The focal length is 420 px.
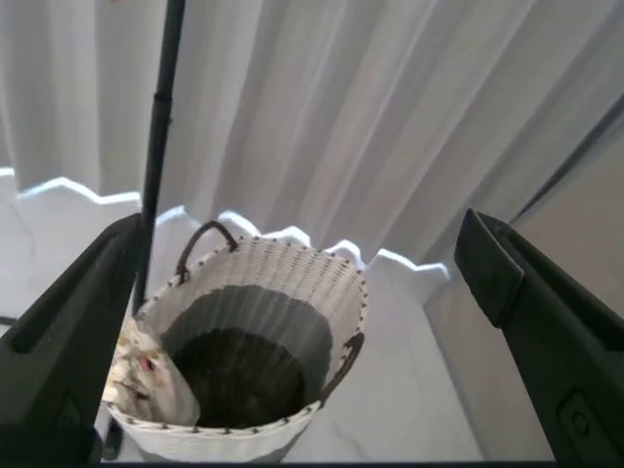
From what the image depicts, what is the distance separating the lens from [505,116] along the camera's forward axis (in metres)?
1.292

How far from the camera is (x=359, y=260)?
1618 millimetres

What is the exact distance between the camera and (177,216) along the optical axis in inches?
55.39

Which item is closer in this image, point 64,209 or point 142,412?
point 142,412

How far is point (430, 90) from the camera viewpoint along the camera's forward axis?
3.926 feet

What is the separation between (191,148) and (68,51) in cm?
41.1

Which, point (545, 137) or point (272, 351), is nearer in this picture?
point (272, 351)

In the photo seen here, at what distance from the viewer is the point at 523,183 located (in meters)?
1.475

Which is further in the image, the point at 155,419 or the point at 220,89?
the point at 220,89

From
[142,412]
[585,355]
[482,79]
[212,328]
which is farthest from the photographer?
[482,79]

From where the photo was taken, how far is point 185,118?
3.804 ft

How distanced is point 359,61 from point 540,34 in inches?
18.73

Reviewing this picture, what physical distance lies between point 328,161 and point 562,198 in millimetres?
668

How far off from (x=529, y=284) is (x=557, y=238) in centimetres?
122.6

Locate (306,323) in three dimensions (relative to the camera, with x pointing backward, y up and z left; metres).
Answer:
(-0.982, -0.208, 0.017)

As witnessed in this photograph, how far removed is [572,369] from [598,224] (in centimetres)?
118.5

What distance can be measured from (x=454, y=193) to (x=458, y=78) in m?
0.419

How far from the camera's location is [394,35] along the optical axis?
1082 mm

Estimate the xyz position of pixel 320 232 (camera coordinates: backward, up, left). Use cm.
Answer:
(-151.6, 0.8, -2.4)

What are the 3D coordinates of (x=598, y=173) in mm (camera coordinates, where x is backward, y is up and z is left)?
(-1146, 157, -739)

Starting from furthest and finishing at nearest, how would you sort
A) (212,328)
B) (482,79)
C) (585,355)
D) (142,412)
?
(482,79) > (212,328) > (142,412) > (585,355)

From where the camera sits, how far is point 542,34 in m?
1.138

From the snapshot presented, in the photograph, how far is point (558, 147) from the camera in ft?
4.518
